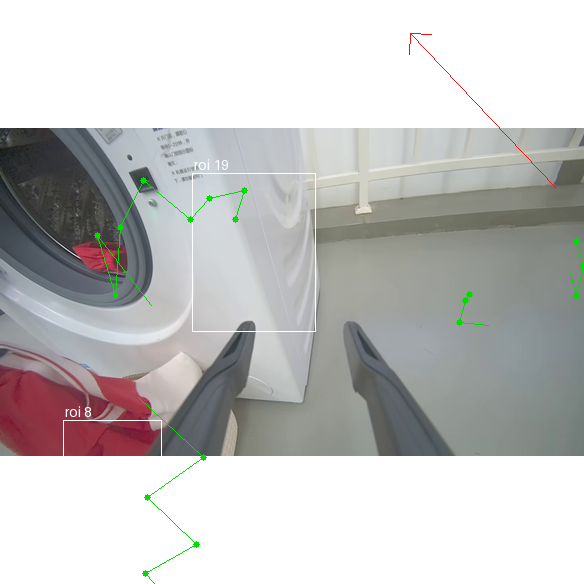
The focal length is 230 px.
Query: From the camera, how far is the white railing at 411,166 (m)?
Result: 0.793 metres, roughly.
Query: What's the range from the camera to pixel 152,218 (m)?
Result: About 0.237 metres from the camera.
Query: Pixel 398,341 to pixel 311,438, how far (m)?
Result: I get 0.279 metres.
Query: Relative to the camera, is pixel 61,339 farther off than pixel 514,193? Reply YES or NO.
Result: NO
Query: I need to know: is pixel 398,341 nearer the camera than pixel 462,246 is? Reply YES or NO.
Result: YES
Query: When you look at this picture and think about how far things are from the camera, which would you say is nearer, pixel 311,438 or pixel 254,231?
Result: Pixel 254,231 is closest.
